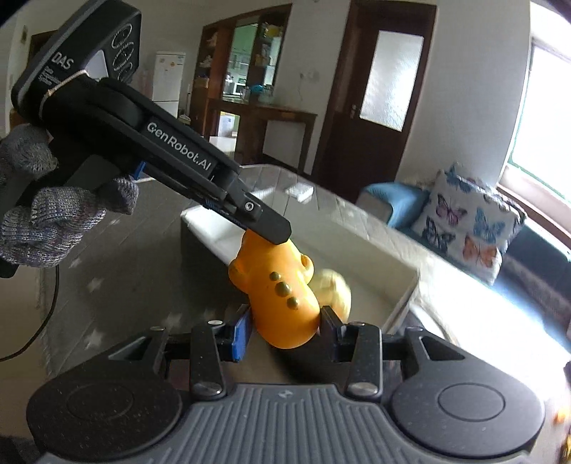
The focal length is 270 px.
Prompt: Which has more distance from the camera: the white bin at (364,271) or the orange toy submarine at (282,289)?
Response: Looks like the white bin.

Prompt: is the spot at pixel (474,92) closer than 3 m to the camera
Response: yes

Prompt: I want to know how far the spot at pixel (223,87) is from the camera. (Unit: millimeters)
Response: Somewhere near 3607 mm.

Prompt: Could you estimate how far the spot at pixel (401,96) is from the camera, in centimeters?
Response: The spot at pixel (401,96) sits about 198.3 cm away.

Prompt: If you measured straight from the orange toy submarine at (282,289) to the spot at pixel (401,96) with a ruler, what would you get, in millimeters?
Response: Roughly 2557 mm.

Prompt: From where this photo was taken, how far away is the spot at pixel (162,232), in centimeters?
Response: Roughly 41.7 cm.

